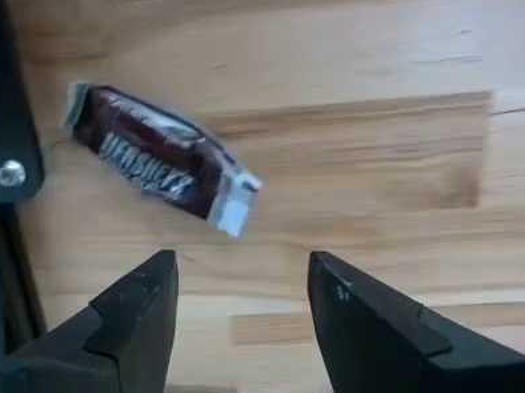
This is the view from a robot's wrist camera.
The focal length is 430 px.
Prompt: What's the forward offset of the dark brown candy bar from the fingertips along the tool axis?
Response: 4.9 centimetres

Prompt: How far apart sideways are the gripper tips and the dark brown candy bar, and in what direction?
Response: 2.8 centimetres left

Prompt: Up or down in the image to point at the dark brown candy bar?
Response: up

